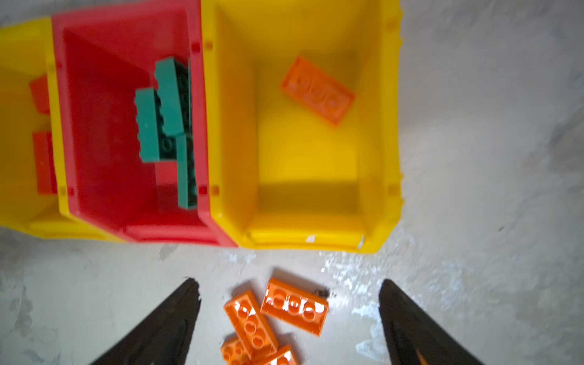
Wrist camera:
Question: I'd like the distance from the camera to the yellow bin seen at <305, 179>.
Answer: 204 millimetres

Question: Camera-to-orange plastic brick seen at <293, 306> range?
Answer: 208 millimetres

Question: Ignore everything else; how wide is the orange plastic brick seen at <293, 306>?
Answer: 33 millimetres

